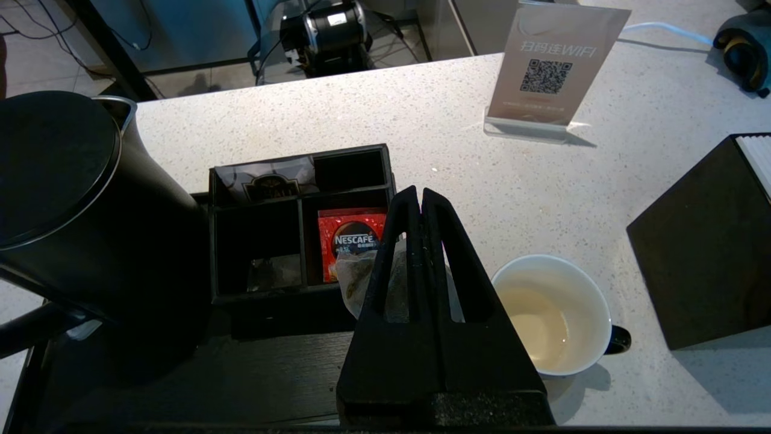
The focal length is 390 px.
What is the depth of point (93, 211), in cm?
24.9
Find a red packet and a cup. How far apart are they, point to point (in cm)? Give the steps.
Red packet: pixel (352, 240), depth ~ 36.1 cm
Cup: pixel (551, 313), depth ~ 33.7 cm
Offset across the image ~ 18.4 cm
Depth offset = 36.1 - 33.7 = 2.4 cm
Distance = sqrt(offset across the image**2 + depth offset**2) = sqrt(18.4**2 + 2.4**2) = 18.6 cm
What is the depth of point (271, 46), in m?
1.435
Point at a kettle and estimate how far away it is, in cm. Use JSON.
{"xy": [72, 199], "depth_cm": 24.2}
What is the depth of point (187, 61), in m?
1.663
